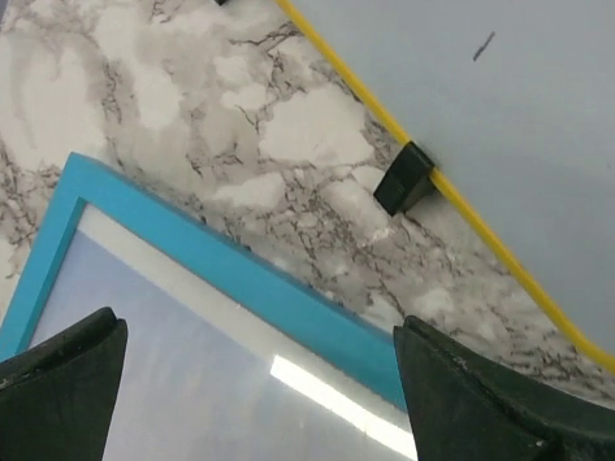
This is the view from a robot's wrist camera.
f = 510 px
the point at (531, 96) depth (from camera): 15cm
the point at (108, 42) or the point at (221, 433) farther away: The point at (108, 42)
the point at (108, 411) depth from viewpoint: 13cm
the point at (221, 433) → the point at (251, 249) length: 9cm
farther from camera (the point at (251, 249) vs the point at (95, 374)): The point at (251, 249)
